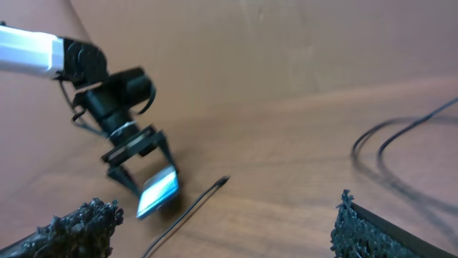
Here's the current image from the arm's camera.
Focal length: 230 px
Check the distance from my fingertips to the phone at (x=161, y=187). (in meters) 0.318 m
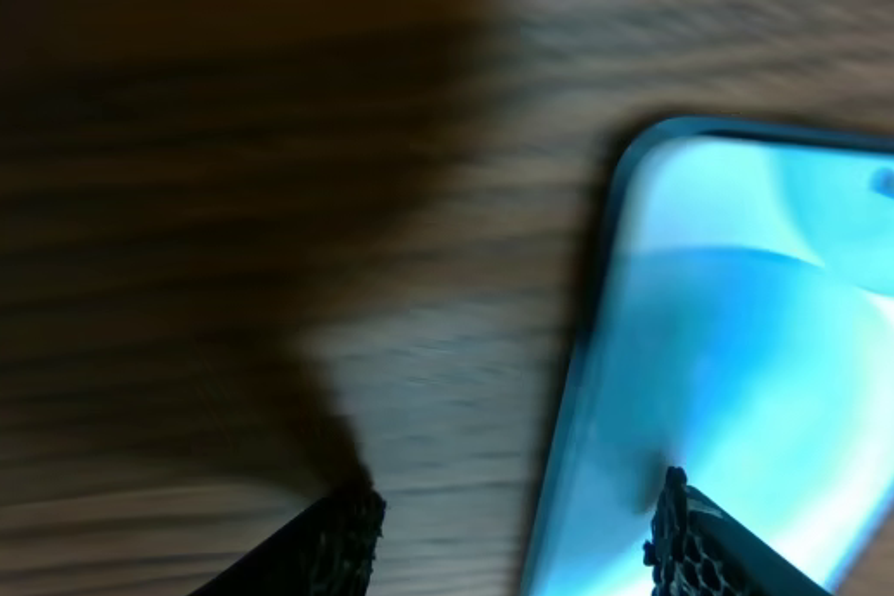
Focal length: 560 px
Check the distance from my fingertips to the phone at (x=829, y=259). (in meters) 0.064 m
